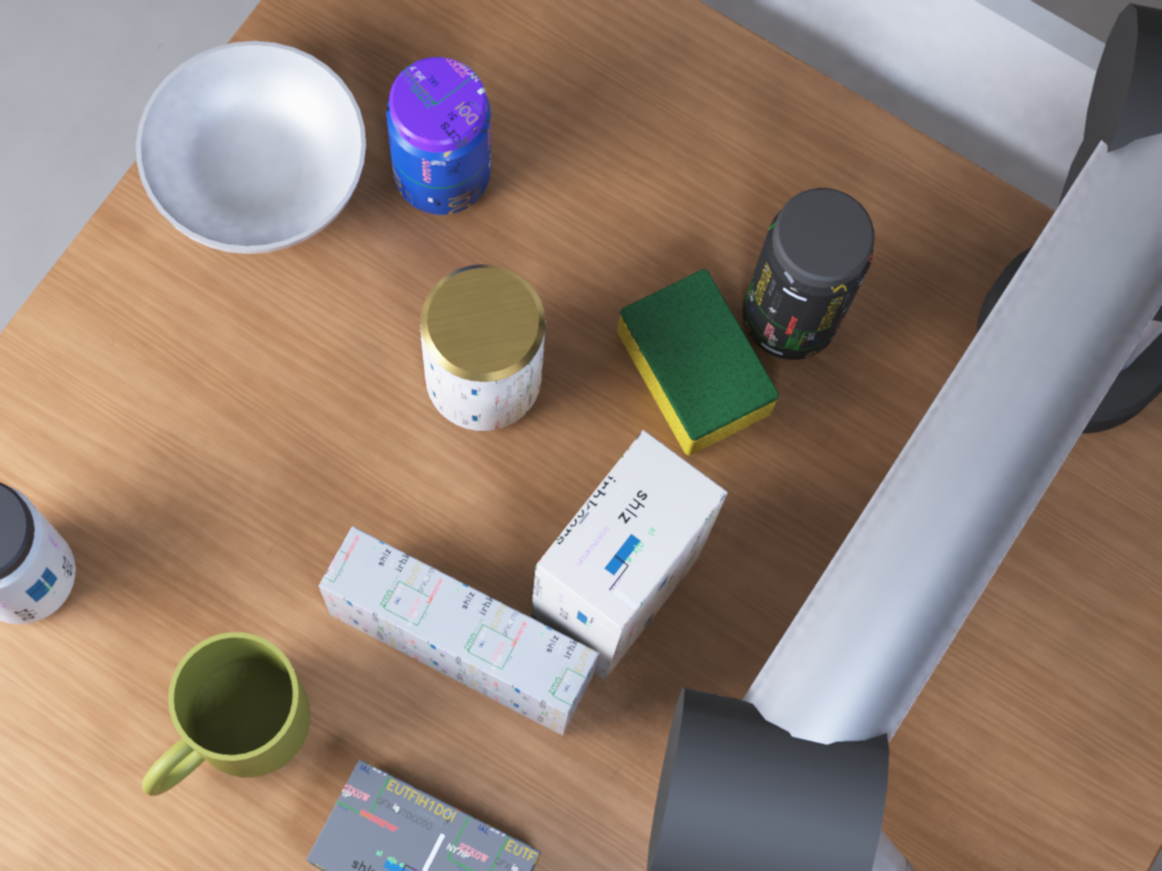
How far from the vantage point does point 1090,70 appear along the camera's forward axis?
124.3 cm

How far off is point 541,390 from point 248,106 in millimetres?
274

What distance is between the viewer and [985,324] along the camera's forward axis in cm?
106.8

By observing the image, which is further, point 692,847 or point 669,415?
point 669,415

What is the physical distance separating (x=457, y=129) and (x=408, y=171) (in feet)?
0.200

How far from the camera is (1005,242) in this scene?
132.8 cm

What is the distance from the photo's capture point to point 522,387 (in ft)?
3.979

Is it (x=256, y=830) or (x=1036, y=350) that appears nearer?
(x=1036, y=350)

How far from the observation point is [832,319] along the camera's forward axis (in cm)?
122.8

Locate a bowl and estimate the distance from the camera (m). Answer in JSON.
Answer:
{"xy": [251, 147], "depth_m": 1.319}

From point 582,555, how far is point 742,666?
0.656 ft

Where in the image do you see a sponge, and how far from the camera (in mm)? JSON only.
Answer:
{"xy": [696, 361], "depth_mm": 1252}

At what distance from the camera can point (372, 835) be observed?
1155 millimetres

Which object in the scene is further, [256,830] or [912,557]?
[256,830]

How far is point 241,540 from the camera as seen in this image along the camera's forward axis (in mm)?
1248

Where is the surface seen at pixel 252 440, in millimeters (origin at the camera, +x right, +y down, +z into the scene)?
(-209, 3, 1266)

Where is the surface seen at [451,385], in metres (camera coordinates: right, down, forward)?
(-0.077, -0.030, 1.196)

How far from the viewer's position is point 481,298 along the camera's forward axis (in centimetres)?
118.3

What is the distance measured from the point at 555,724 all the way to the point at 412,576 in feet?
0.420
